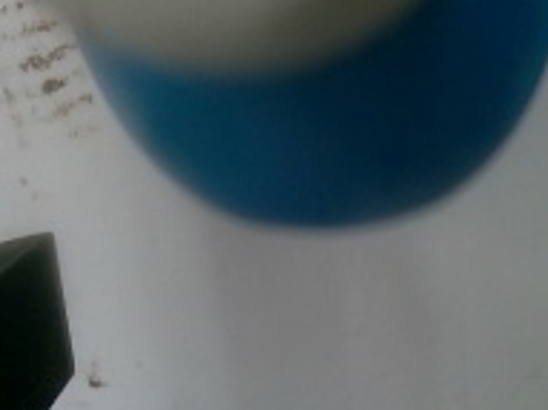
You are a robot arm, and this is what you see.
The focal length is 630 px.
Q: Measure how far point (523, 348) and point (463, 253) are from each other. Answer in mm. Answer in JSON.
A: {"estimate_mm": 48}
Q: Measure how far point (253, 276) and point (78, 50) are from each other. Answer in mm. Answer in JSON.
A: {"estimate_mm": 119}
Q: Measure how far point (170, 213) and point (233, 216) are from each other. Answer in mm. Answer in JSON.
A: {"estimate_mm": 28}
Q: What is the distance between the camera and point (253, 276) in mm? Answer in JSON.
A: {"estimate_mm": 270}
